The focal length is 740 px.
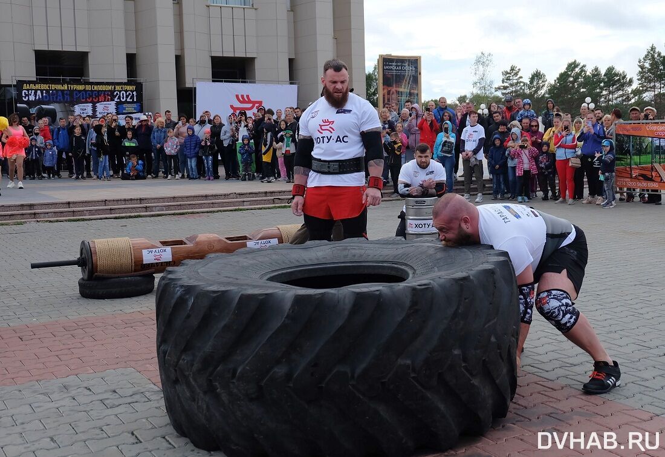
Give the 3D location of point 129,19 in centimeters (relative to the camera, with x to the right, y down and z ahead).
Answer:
(-961, -991, 3528)

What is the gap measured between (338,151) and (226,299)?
10.0 feet

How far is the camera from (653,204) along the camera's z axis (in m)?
16.1

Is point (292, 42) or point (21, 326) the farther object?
point (292, 42)

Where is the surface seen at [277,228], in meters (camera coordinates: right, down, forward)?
(-0.60, 0.00, 8.10)

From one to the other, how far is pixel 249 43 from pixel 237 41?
2.05 feet

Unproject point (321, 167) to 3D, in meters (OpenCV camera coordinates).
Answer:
(-0.09, -0.51, 6.27)

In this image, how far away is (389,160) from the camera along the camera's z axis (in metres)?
18.8

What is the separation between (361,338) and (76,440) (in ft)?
5.28

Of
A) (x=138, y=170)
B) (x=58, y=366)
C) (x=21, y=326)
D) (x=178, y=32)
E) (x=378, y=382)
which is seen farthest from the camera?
(x=178, y=32)

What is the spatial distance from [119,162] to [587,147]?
14.3 meters

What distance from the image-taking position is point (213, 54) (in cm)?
3681

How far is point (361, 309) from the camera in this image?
3.25 metres

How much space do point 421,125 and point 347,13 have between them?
78.8ft

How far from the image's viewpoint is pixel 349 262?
14.9 ft

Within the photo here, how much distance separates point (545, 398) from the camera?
13.6 ft

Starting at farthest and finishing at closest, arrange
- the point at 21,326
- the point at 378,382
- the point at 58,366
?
the point at 21,326 → the point at 58,366 → the point at 378,382

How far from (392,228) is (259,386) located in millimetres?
9666

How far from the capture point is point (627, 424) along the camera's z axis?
3.70m

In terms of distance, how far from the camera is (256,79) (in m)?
37.8

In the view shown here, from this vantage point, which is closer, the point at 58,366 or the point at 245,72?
the point at 58,366

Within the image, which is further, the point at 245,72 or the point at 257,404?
the point at 245,72

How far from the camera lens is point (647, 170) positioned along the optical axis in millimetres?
16031
